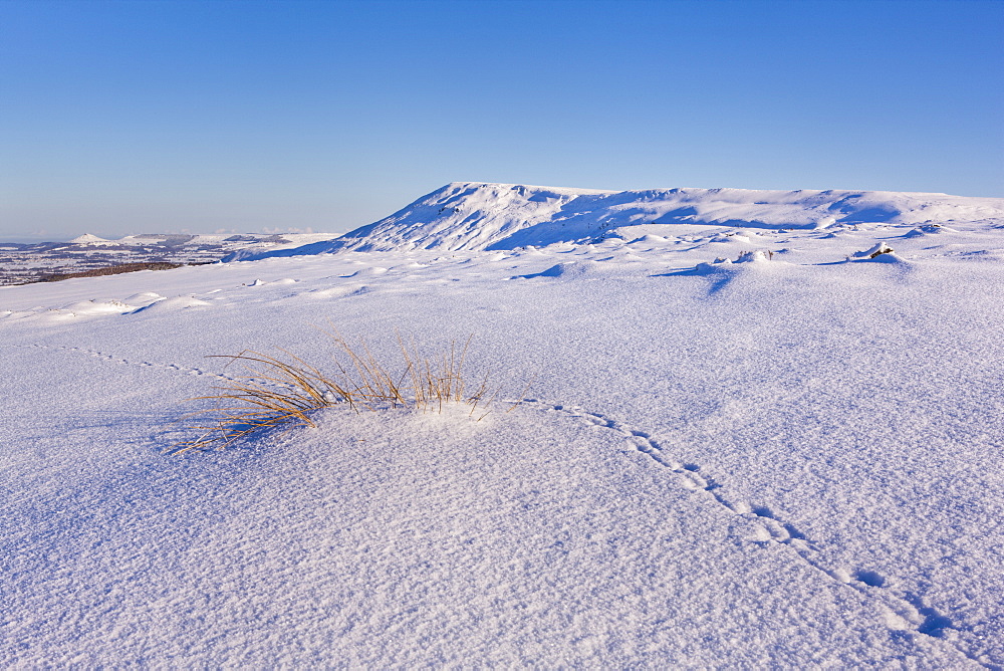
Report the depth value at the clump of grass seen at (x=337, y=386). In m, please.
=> Approx. 1.847 meters
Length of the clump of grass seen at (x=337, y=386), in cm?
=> Approx. 100.0 centimeters
